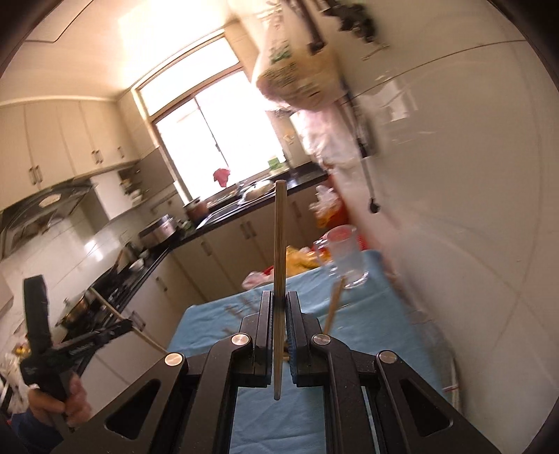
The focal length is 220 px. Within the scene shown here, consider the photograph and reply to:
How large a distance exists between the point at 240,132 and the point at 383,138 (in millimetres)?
1760

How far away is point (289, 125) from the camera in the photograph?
1661 mm

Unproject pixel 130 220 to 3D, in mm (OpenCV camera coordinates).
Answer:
(-1586, -236, 1963)

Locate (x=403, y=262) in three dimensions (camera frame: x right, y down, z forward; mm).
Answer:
(428, 71, 625)

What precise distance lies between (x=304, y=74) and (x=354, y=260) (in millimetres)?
482

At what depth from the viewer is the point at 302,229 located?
161.3 centimetres

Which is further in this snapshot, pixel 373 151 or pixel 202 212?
pixel 202 212

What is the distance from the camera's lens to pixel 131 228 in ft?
6.377

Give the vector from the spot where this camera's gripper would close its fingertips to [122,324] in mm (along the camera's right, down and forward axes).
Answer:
(-197, 69, 79)

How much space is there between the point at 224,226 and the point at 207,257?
0.326m

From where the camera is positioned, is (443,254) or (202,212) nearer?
(443,254)

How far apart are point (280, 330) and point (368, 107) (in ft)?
1.703

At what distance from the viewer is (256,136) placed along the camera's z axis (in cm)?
188.3

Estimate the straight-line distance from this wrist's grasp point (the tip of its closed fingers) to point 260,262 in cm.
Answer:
162.6

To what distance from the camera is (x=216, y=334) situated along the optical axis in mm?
593

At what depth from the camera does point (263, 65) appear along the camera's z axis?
1.388 feet

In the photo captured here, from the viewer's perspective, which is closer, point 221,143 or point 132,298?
point 132,298

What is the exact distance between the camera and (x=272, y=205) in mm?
1542

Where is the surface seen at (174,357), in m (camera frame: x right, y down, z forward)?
(-0.036, 0.042, 0.063)

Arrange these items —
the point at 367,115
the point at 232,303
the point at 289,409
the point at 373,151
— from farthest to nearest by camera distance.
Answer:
the point at 232,303 > the point at 373,151 > the point at 367,115 > the point at 289,409

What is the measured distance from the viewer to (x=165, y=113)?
1.764 m

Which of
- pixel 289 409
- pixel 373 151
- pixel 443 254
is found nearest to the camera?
pixel 289 409

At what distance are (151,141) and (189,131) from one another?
42.9 cm

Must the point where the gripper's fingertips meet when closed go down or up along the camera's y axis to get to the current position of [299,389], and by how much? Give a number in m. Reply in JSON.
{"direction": "down", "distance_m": 0.254}

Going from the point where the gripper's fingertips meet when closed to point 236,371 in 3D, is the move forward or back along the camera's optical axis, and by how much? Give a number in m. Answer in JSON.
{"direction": "back", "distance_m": 0.064}

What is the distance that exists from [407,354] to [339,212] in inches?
43.25

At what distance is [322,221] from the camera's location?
1.343 meters
